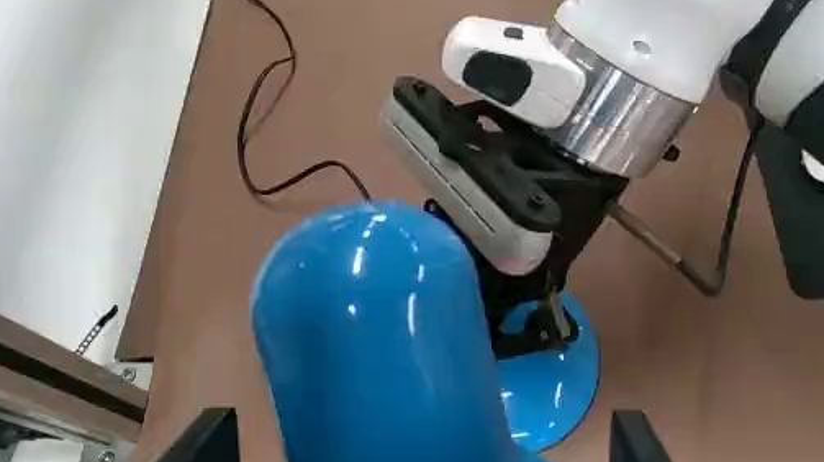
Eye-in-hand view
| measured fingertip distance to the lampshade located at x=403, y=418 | 2.0 centimetres. |
